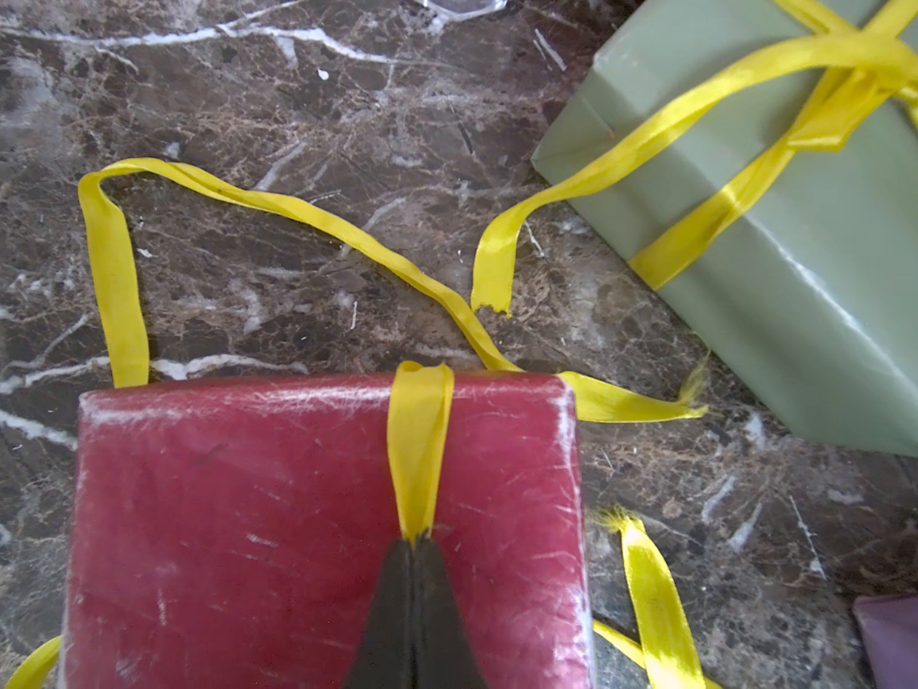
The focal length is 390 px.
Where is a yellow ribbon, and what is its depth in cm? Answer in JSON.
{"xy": [419, 430], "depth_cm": 9.8}
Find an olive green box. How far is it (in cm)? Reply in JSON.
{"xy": [819, 239], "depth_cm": 12.1}
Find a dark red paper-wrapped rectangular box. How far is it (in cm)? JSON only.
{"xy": [252, 507], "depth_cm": 9.5}
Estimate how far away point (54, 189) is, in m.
0.186
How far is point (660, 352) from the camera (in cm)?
18.1
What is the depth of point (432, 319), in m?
0.181
